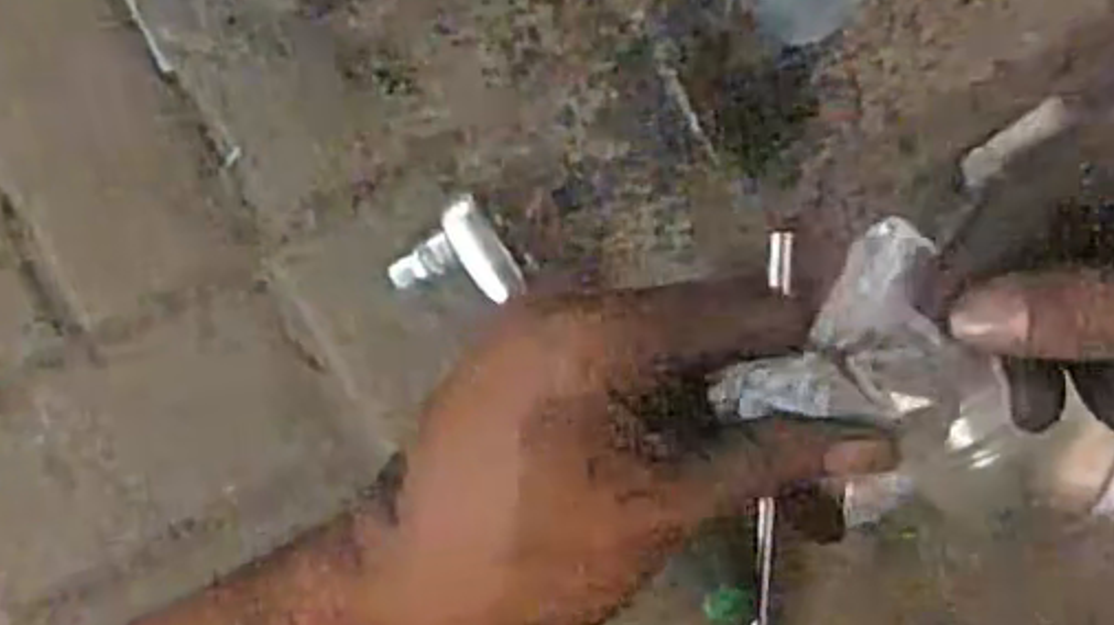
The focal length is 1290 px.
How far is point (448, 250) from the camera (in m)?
0.616
